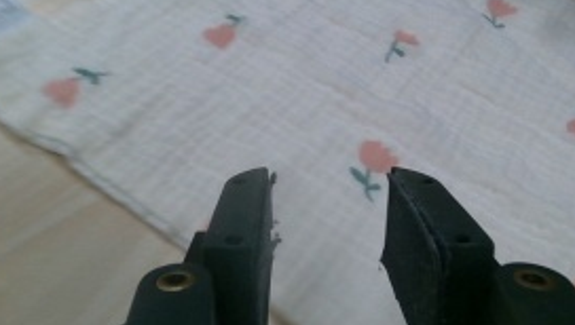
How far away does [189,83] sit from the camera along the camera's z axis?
21.2 cm

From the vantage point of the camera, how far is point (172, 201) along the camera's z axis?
0.572ft

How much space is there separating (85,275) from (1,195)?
48 mm

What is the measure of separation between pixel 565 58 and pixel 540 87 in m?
0.035

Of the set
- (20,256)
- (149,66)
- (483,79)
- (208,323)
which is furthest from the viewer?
(483,79)

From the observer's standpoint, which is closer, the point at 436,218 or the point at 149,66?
the point at 436,218

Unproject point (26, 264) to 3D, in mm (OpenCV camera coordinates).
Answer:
(-89, 35, 153)

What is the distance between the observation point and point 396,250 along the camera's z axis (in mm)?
93

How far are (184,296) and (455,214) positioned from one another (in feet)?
0.156

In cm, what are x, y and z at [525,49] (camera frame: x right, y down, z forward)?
(13.1, -6.2, 25.5)

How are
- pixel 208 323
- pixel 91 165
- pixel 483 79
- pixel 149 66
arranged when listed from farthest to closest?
pixel 483 79 > pixel 149 66 > pixel 91 165 > pixel 208 323

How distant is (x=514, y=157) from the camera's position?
0.677 feet

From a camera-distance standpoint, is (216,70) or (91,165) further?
(216,70)

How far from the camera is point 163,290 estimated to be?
0.223 feet

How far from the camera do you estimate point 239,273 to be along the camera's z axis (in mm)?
75

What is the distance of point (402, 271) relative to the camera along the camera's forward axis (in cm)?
8.9

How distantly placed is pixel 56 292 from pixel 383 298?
0.364 ft

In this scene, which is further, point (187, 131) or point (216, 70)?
point (216, 70)

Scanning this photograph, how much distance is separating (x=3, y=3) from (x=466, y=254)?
0.253m

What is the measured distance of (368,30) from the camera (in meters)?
0.250

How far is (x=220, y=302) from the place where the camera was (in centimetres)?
7.5

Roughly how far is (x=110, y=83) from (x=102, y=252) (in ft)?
0.274

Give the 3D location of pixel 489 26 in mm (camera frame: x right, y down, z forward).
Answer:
(115, -78, 264)
